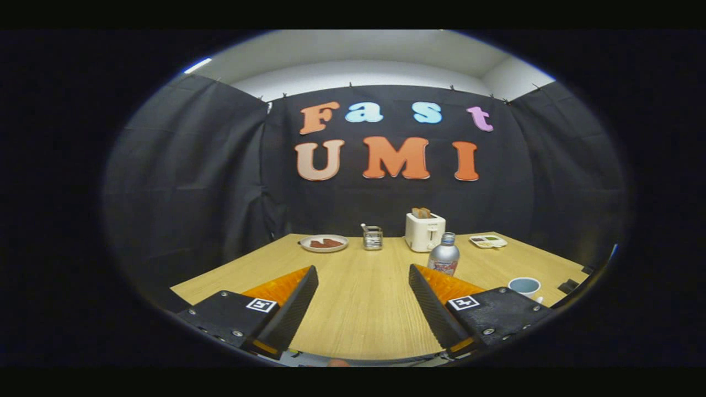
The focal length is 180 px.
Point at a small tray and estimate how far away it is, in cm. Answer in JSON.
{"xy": [483, 240], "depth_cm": 65.6}
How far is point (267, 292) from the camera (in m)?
0.096
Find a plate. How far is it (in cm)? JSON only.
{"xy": [305, 241], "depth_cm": 75.4}
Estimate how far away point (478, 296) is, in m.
0.070
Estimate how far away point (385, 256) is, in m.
0.610
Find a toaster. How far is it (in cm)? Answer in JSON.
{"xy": [425, 230], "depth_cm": 60.8}
